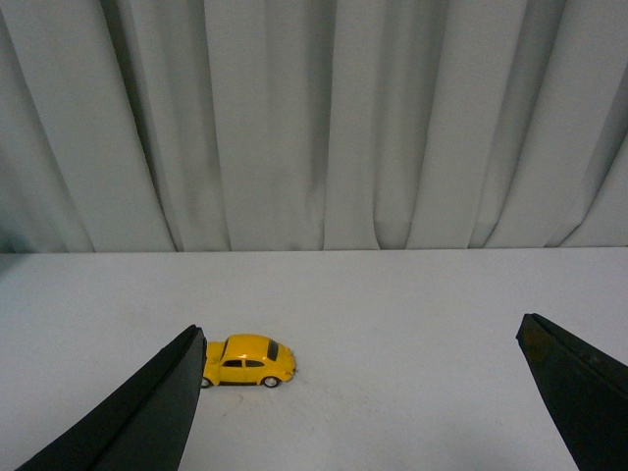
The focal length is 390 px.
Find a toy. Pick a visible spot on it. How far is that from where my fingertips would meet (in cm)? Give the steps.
Where the fingertips would meet: at (345, 328), depth ≈ 10.0 cm
Toy: at (249, 358), depth ≈ 35.1 cm
Forward = object depth - fingertip depth = 35.1 - 10.0 = 25.1 cm
Right of the fingertips ≈ -6.6 cm
Down from the fingertips ≈ 8.4 cm
Total distance = sqrt(forward^2 + right^2 + down^2) = sqrt(25.1^2 + (-6.6)^2 + 8.4^2) = 27.3 cm
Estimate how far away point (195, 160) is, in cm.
48.5
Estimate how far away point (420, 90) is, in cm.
43.6
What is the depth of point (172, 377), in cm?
8.1
